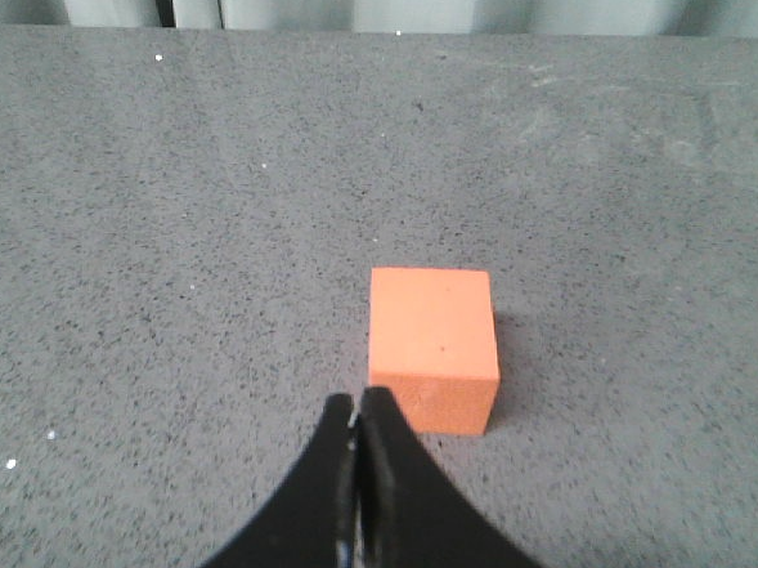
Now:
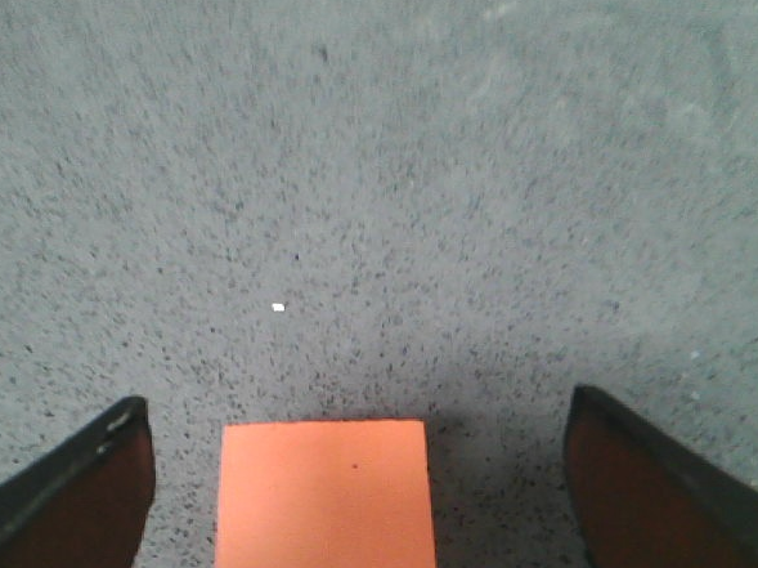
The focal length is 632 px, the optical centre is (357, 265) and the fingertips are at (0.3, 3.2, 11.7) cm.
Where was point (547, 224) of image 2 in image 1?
[575, 209]
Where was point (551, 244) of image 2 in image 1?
[577, 220]
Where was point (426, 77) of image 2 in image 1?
[491, 121]
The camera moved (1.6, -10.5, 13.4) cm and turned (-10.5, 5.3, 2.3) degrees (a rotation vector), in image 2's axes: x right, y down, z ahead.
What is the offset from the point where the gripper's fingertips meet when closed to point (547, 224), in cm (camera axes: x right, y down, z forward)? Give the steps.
Same point in image 1: (575, 209)
Lens distortion: small
With the camera's turn undone = (575, 209) rotated by (10.5, -5.3, -2.3) degrees = (513, 84)
Disparity in y = 84 - 224 = -140 px
Pixels from centre = 84 - 265 = -181 px
Depth = (focal length * move down - pixels from centre * move ahead) / disparity = (632 * (-10.5) - (-181) * 13.4) / (-140) = (-6636 - (-2425.4)) / (-140) = -4210.6 / (-140) = 30.1 cm
Right of the camera = (x - centre x) * depth / focal length = (547 - 357) * 30.1 / 632 = 9.0 cm
Down from the camera = (y - centre y) * depth / focal length = (224 - 265) * 30.1 / 632 = -2.0 cm
From the fingertips = (right, down, depth) - fingertips = (9.0, -2.0, 30.1) - (0.3, 3.2, 11.7) = (8.7, -5.2, 18.4) cm
If I closed now, would that point be between the fingertips? no
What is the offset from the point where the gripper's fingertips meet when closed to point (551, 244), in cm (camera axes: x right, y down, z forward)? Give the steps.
Same point in image 1: (577, 220)
Lens distortion: small
With the camera's turn undone = (577, 220) rotated by (10.5, -5.3, -2.3) degrees = (515, 96)
Disparity in y = 96 - 244 = -148 px
Pixels from centre = 96 - 265 = -169 px
Depth = (focal length * move down - pixels from centre * move ahead) / disparity = (632 * (-10.5) - (-169) * 13.4) / (-148) = (-6636 - (-2264.6)) / (-148) = -4371.4 / (-148) = 29.5 cm
Right of the camera = (x - centre x) * depth / focal length = (551 - 357) * 29.5 / 632 = 9.1 cm
Down from the camera = (y - centre y) * depth / focal length = (244 - 265) * 29.5 / 632 = -1.0 cm
From the fingertips = (right, down, depth) - fingertips = (9.1, -1.0, 29.5) - (0.3, 3.2, 11.7) = (8.8, -4.2, 17.8) cm
If I closed now, would that point be between the fingertips? no
